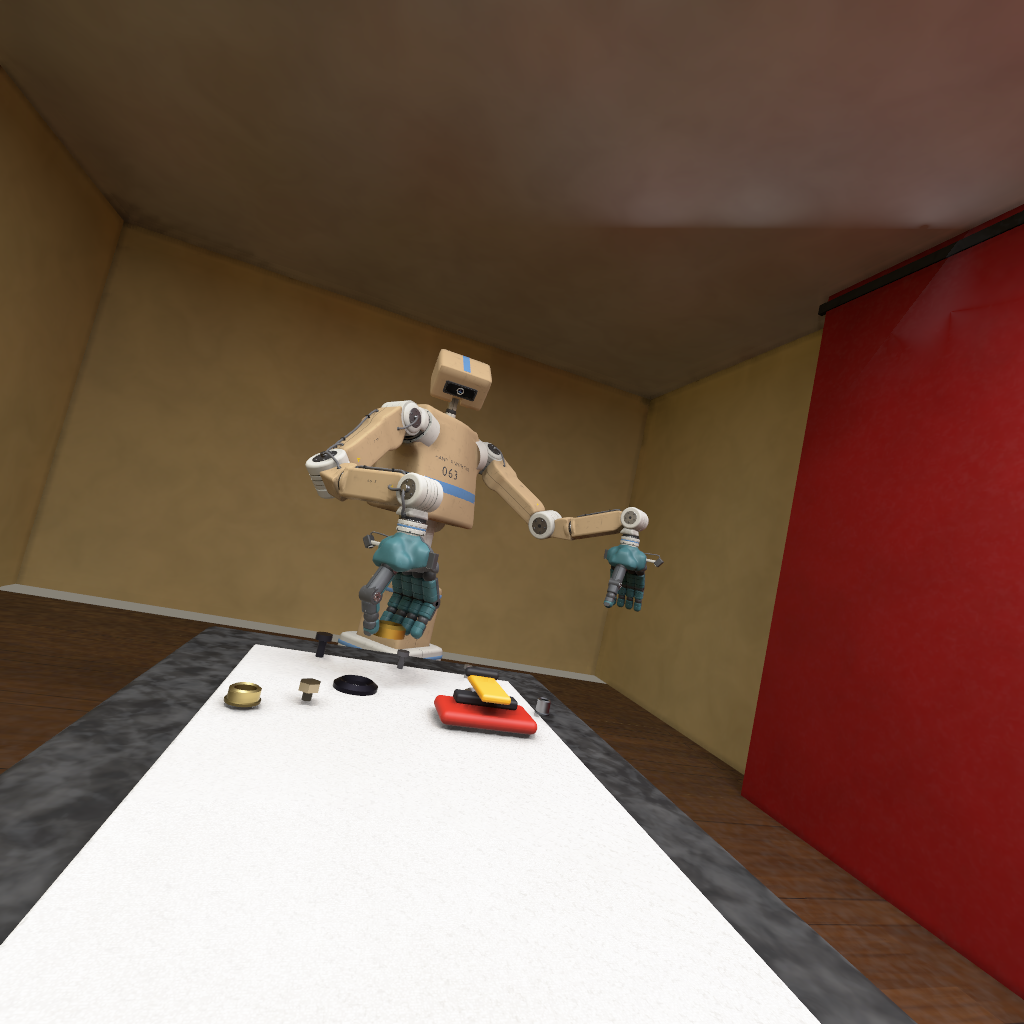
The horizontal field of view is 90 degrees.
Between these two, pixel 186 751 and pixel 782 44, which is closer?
pixel 186 751

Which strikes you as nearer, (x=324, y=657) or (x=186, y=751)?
(x=186, y=751)

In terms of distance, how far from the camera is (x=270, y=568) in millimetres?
4406

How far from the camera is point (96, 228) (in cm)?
381.6

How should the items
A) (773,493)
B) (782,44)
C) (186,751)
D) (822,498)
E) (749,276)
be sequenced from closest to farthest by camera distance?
(186,751) < (782,44) < (822,498) < (749,276) < (773,493)

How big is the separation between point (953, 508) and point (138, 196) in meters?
5.386

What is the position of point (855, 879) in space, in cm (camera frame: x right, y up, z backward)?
(148.4, -158.8, -219.1)

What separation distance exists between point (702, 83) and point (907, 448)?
1.842 m

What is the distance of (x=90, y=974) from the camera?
0.320 m

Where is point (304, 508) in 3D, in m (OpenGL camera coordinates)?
(-1.838, 0.031, -4.492)

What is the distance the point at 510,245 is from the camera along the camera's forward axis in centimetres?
330.4

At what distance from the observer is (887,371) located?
2.619 metres

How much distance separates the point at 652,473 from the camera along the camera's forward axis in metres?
5.116

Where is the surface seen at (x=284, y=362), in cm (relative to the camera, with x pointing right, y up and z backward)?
(-200.1, 131.5, -446.2)

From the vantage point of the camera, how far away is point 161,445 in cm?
418.4

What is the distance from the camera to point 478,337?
4874 millimetres

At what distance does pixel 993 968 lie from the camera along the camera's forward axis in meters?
1.728

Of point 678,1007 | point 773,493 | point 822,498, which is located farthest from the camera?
point 773,493

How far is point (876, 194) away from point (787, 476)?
1.672 m

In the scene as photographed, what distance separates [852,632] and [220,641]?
2.687 m

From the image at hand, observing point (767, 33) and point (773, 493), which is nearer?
point (767, 33)

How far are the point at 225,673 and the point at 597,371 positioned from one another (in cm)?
466.8

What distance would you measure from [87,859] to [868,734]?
9.204 ft
